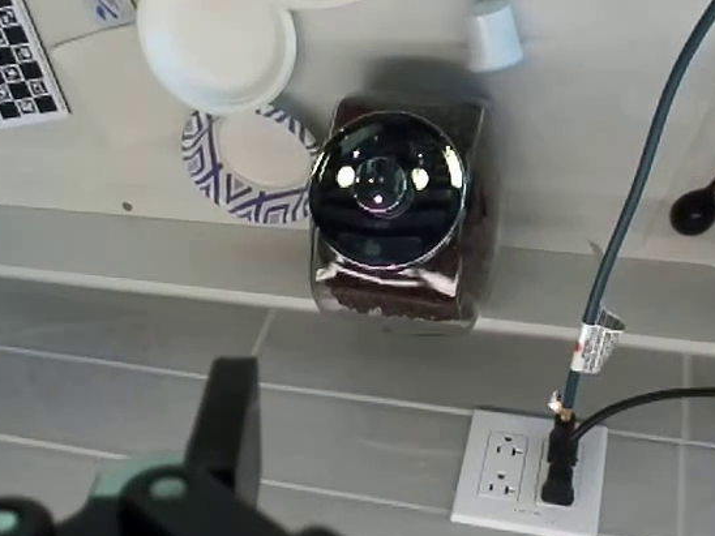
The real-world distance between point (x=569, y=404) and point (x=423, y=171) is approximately 19.2 cm.
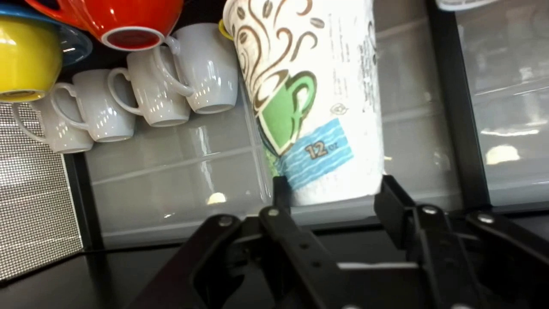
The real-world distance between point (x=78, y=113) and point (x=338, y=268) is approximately 53.1 cm.
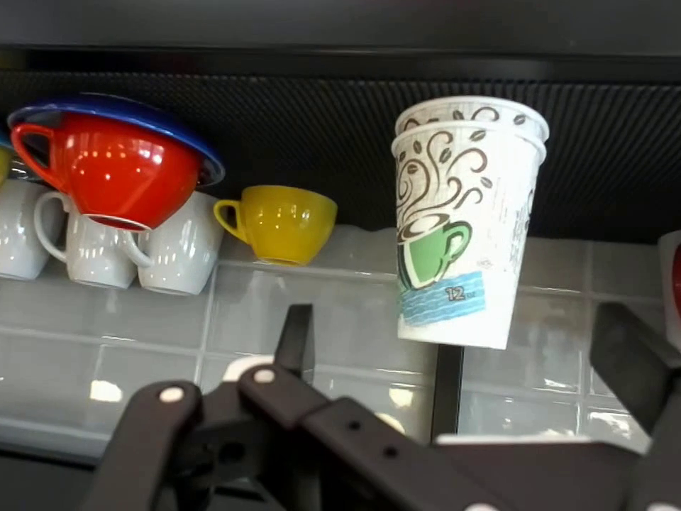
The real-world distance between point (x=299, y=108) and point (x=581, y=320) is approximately 36.7 cm.
